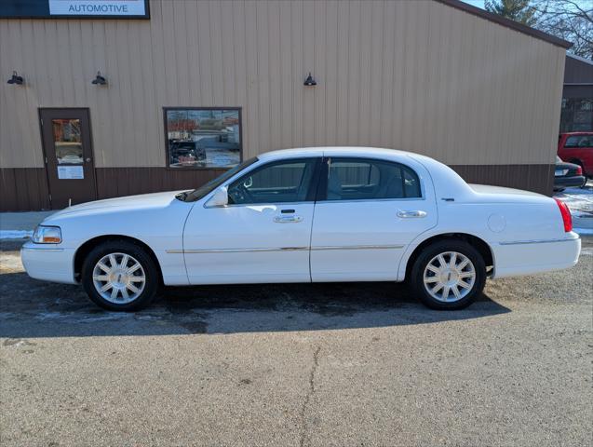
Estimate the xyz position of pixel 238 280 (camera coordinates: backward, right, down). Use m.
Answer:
(-4.48, -0.55, 0.54)

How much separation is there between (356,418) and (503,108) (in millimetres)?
9297

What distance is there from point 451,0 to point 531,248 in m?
7.19

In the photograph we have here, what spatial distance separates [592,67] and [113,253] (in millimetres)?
21240

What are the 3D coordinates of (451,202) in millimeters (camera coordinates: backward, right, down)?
(-4461, 1457, -197)

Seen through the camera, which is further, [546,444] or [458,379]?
[458,379]

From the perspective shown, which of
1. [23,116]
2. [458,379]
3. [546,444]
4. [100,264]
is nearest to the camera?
[546,444]

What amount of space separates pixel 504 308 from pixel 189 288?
129 inches

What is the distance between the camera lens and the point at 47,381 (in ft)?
10.7

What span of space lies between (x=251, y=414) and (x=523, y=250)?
120 inches

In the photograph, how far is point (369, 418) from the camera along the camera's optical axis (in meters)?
2.81

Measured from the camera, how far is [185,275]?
4441mm

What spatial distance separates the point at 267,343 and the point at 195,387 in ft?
2.71

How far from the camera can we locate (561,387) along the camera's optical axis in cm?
317

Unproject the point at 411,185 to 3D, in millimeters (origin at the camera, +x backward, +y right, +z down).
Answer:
(-4535, 1097, -361)

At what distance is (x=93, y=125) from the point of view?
32.6ft

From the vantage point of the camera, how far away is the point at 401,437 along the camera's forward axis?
2.65 meters

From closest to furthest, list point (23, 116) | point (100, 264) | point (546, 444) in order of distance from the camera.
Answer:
point (546, 444) → point (100, 264) → point (23, 116)

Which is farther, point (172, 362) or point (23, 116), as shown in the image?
point (23, 116)

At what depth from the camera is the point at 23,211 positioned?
10.1 meters

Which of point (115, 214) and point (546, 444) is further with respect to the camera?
point (115, 214)

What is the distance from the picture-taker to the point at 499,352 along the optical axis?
3672 millimetres

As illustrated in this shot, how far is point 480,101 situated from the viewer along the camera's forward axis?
33.6 ft
